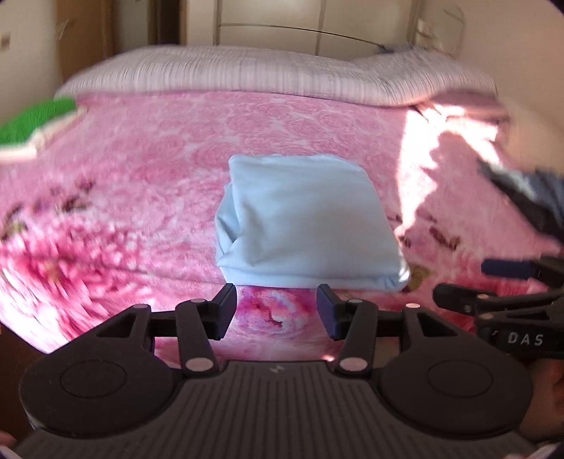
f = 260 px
Query: From where this photo was taken, how far away is the pink floral blanket seen at column 141, row 183?
Result: 40.7 centimetres
Query: Judging from the image, how far is the point at column 280, row 251 from the pink floral blanket seen at column 141, row 183?
Result: 28.2 centimetres
Query: Can you tell how far the point at column 352, row 250 is from the camera?
Result: 30.3 centimetres
Query: Note to self: check how much farther the point at column 91, row 123 is from the camera than the point at column 376, row 216.
Result: 24.8 centimetres
Query: Now find how far the point at column 376, row 216 is from the point at column 480, row 83.
Result: 102.4 centimetres
Query: Distance, the point at column 91, row 123 to the point at column 352, row 250?
Result: 79.5 centimetres
Query: How far from the camera would you say the point at column 177, row 270 is?
Result: 29.2 centimetres
